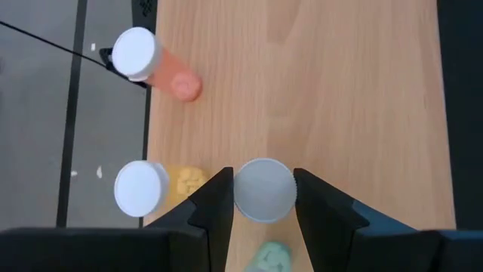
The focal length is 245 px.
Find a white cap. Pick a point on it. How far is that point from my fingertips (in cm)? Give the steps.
Where the fingertips would meet: pixel (266, 180), depth ≈ 11.0 cm
White cap: pixel (264, 218), depth ≈ 9.7 cm
Ahead = object depth - fingertip depth = 9.7 - 11.0 = -1.3 cm
Right of the fingertips ≈ -0.2 cm
Down from the fingertips ≈ 1.3 cm
Straight-line distance = √(ahead² + right² + down²) = √((-1.3)² + (-0.2)² + 1.3²) = 1.8 cm
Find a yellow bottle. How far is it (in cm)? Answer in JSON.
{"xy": [141, 188], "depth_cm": 11.4}
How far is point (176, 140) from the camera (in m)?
0.177
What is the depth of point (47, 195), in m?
1.228
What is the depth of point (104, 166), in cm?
116.4
